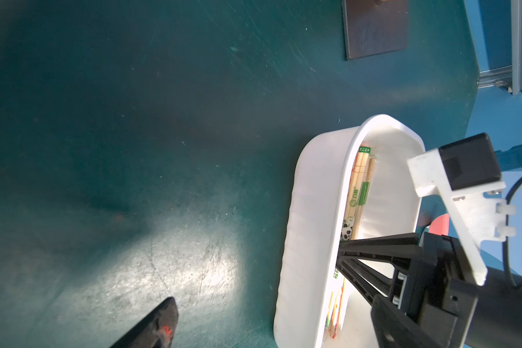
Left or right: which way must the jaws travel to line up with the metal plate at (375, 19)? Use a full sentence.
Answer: In the photo, the metal plate at (375, 19) is found to the right of the gripper.
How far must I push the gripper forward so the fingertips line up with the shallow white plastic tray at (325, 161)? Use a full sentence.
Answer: The approach depth from the fingertips to the shallow white plastic tray is about 7.3 cm.
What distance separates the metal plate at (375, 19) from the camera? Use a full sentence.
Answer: In this image, the depth of the metal plate at (375, 19) is roughly 21.6 cm.
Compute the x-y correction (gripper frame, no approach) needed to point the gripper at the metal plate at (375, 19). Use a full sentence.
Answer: The in-plane displacement from the gripper axis to the metal plate at (375, 19) amounts to 11.2 cm right and 14.1 cm up.
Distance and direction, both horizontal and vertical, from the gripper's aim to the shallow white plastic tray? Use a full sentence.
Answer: The sideways and vertical offset from the gripper's axis to the shallow white plastic tray is 3.7 cm right and 3.5 cm up.
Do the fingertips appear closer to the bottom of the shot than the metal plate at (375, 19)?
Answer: Yes.
